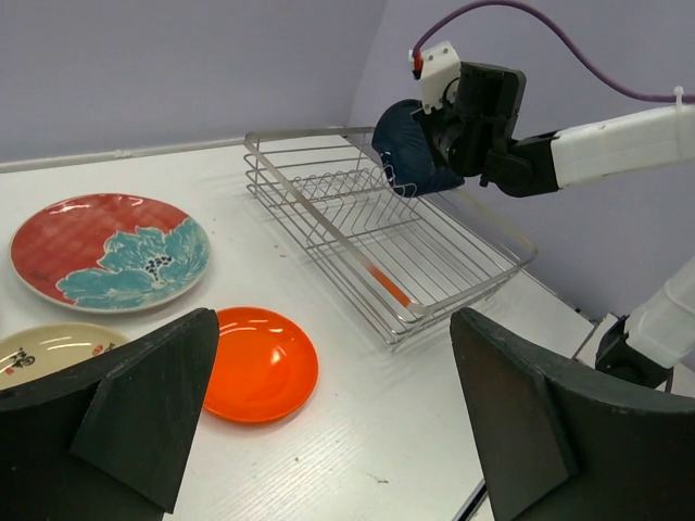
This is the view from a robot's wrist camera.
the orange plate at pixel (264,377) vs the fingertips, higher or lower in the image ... Lower
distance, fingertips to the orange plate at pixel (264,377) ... 34.9 centimetres
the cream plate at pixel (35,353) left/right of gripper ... Left
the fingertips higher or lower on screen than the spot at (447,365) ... Higher
